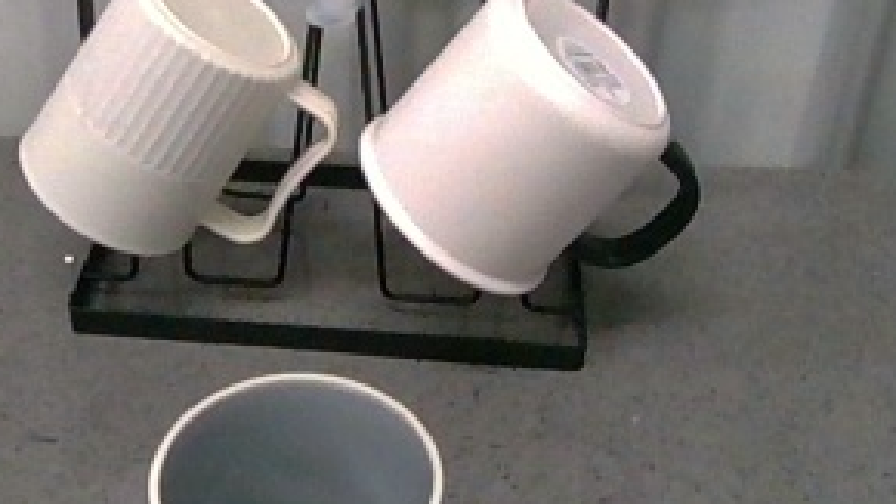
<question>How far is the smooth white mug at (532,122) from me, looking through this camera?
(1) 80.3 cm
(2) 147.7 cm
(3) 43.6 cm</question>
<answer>(3) 43.6 cm</answer>
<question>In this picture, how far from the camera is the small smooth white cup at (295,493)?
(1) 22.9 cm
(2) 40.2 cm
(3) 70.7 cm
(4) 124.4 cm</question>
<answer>(2) 40.2 cm</answer>
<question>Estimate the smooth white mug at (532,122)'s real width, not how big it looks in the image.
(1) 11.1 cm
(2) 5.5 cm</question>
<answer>(1) 11.1 cm</answer>
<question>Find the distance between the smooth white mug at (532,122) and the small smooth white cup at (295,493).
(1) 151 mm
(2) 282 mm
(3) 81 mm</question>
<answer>(1) 151 mm</answer>
